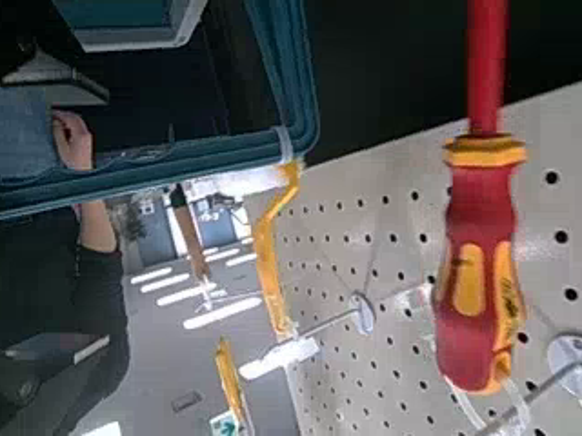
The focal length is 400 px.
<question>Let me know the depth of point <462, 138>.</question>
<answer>About 131 mm.</answer>
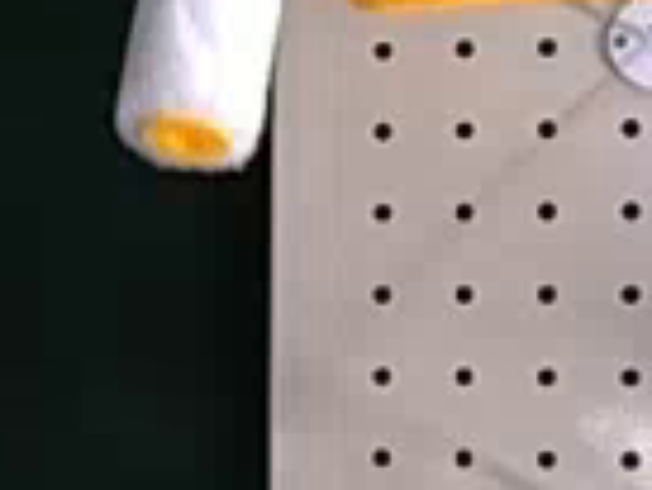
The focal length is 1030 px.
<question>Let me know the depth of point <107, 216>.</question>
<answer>About 406 mm.</answer>
